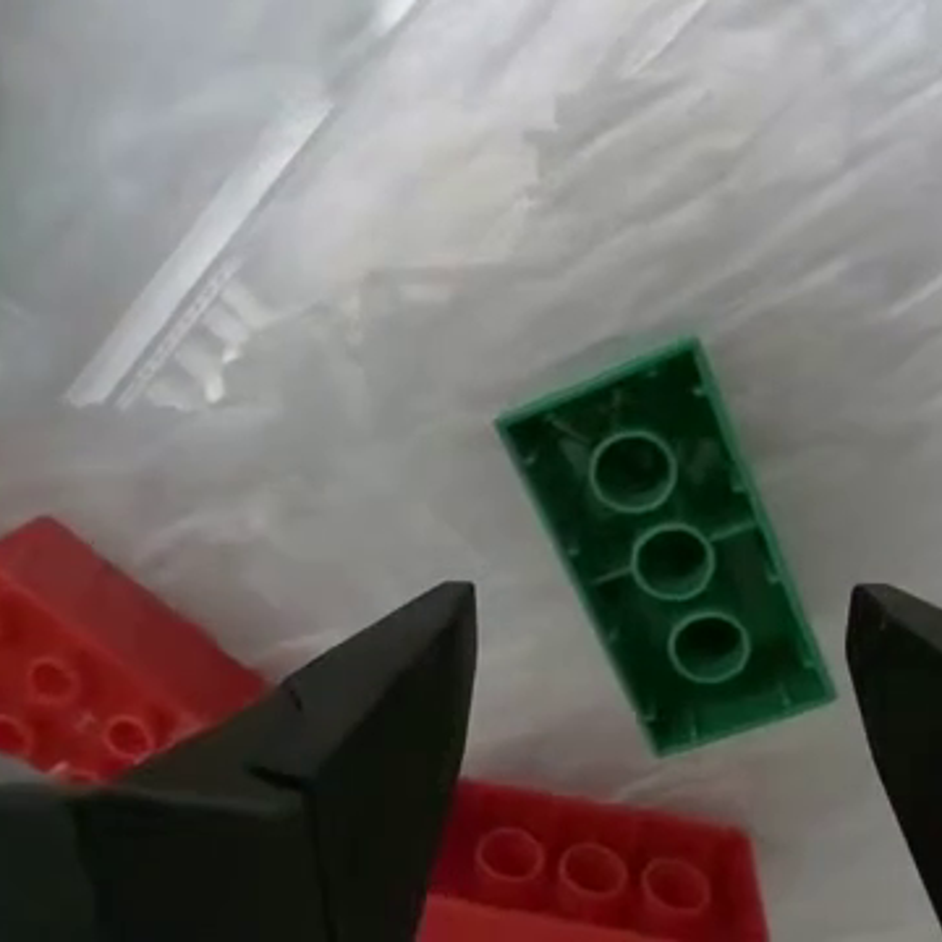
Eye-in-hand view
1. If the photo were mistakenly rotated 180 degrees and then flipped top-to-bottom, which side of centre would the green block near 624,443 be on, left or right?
left
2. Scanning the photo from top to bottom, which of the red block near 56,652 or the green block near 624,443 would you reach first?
the green block
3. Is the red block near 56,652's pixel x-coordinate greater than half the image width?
no
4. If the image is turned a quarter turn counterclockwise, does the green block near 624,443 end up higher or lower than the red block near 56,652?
higher
